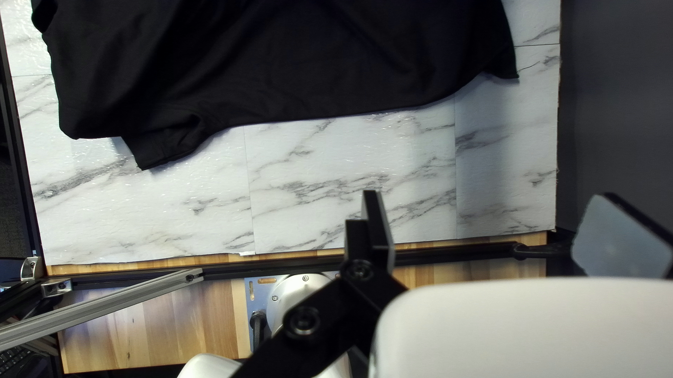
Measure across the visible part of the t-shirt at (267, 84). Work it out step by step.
Physical size ≈ 54.5 cm
Endpoints: (55, 84), (464, 84)
Size in pixels = 464 − 55 = 409 px
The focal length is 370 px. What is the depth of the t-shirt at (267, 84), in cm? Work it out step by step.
Distance = focal length × physical size ÷ size in pixels = 370 × 54.5 ÷ 409 = 49.3 cm
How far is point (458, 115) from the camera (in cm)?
54.1
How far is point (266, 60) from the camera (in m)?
0.517
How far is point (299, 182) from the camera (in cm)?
54.5
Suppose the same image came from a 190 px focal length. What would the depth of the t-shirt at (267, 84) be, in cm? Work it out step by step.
Distance = focal length × physical size ÷ size in pixels = 190 × 54.5 ÷ 409 = 25.3 cm
